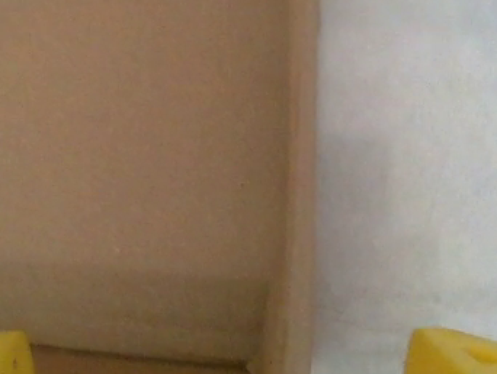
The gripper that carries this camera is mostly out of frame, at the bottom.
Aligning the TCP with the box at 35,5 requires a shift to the left.
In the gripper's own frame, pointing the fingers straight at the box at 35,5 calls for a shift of 6.1 cm to the left and 2.9 cm up.
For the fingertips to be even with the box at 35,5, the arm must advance 12.8 cm.
